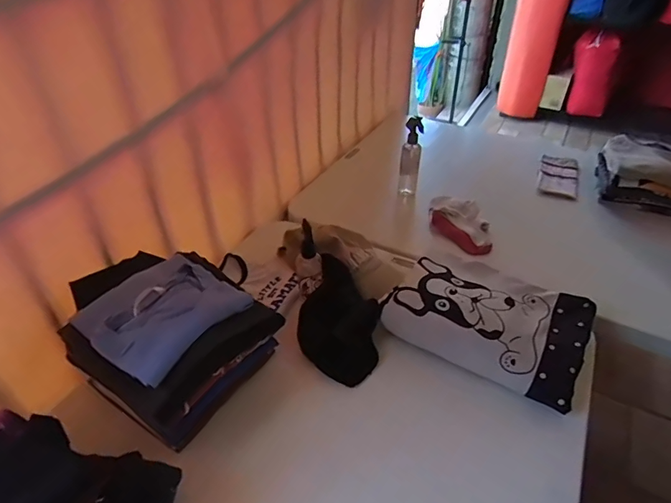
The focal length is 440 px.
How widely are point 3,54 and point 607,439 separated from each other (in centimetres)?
173.8

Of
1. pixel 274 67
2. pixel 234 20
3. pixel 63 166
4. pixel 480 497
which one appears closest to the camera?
pixel 63 166

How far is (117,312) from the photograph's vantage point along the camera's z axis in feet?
2.073

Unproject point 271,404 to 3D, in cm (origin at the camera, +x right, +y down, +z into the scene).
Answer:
(-11.5, 27.3, 79.3)

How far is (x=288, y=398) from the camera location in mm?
797

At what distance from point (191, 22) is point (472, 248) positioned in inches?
28.24

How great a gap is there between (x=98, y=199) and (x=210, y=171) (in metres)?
0.251

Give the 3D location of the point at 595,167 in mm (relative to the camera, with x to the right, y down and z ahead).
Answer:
(737, -239, 1261)

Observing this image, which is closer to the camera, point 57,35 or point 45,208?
point 57,35

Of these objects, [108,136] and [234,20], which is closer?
[108,136]

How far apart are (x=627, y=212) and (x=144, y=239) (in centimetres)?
112.7

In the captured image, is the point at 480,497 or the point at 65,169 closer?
the point at 65,169

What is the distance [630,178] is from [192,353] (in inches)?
42.72

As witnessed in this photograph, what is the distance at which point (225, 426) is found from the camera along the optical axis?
0.774 metres

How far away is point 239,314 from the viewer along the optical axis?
0.644 metres

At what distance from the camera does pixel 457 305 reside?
0.748 meters

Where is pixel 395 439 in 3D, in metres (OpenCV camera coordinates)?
(0.105, 0.328, 0.778)

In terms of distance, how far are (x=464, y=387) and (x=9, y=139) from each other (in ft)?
2.414

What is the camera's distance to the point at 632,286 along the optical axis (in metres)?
1.213

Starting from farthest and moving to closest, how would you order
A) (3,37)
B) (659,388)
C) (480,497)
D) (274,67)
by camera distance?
1. (659,388)
2. (274,67)
3. (480,497)
4. (3,37)

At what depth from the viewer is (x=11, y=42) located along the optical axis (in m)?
0.500

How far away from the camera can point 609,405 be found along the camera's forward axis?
145.9 cm

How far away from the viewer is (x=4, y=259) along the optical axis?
58.3cm
